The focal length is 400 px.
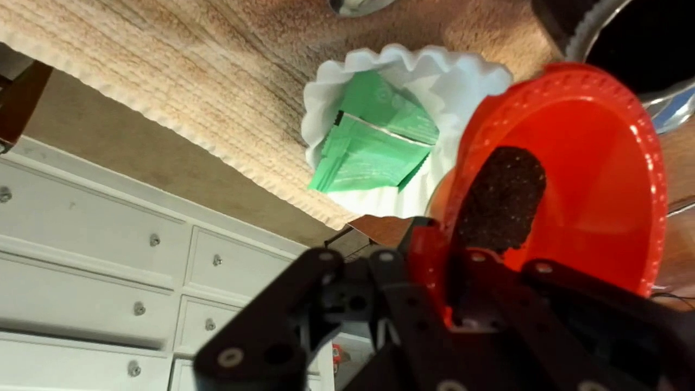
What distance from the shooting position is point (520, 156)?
0.180 m

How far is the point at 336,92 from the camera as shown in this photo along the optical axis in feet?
0.803

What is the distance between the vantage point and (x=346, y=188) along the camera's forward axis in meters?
0.295

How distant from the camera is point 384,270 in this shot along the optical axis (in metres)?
0.118

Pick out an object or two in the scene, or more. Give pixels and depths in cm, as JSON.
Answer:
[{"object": "orange bowl", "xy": [597, 185], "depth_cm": 18.3}]

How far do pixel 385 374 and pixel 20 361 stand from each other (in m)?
1.456

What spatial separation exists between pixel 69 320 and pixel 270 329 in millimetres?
1484

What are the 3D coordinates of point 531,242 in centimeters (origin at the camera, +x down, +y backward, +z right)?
(2.3, -20.1, 9.1)

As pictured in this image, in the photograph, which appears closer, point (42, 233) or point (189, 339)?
point (42, 233)

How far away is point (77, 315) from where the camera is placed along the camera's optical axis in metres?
1.269

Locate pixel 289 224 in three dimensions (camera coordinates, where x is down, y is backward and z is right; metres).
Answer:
(0.135, -1.970, -0.305)

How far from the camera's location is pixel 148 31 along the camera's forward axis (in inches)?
8.77

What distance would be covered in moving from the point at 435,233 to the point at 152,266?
1611 mm

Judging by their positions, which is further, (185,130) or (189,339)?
(189,339)

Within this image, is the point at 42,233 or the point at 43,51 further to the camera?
the point at 42,233

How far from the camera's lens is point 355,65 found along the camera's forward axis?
218mm

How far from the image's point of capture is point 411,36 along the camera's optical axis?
0.241 meters

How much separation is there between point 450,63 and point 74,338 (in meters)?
1.462
